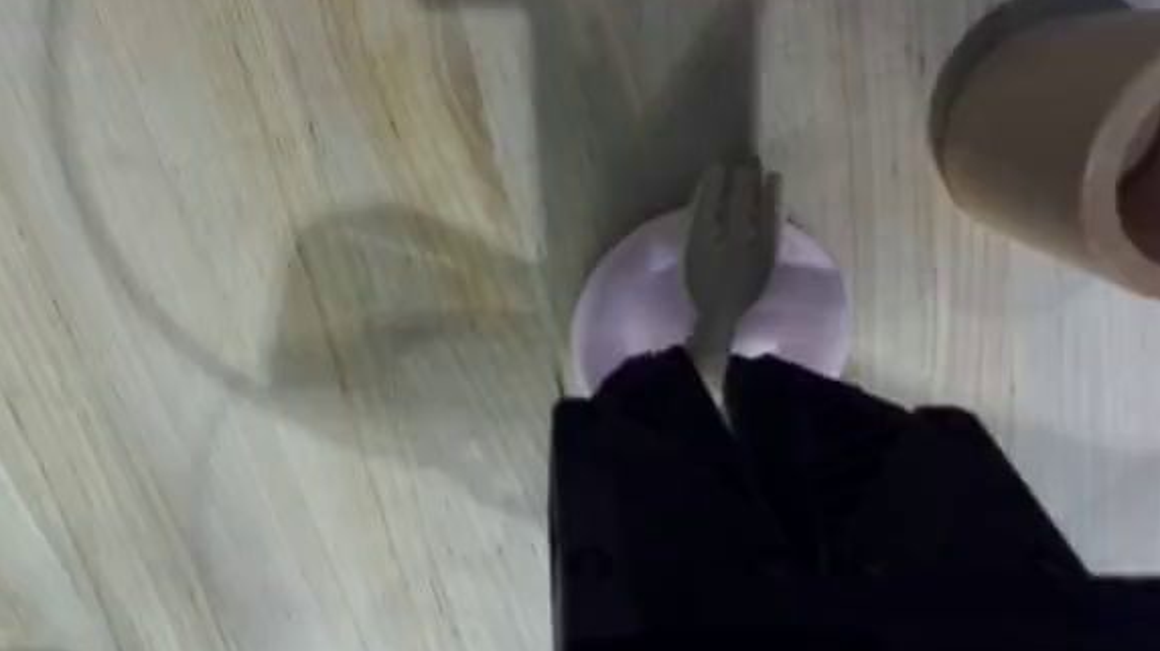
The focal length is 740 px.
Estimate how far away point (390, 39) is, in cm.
19.3
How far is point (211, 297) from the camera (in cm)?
22.0
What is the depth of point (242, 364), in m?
0.228
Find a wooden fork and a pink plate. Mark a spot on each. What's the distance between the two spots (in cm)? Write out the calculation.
Wooden fork: at (729, 248), depth: about 19.6 cm
Pink plate: at (814, 309), depth: about 21.0 cm
Difference across the image: about 3.2 cm
Depth difference = 21.0 - 19.6 = 1.4 cm
Distance = sqrt(difference across the image^2 + depth difference^2) = sqrt(3.2^2 + 1.4^2) = 3.5 cm
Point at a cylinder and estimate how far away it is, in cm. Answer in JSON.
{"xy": [1073, 136], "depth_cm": 15.1}
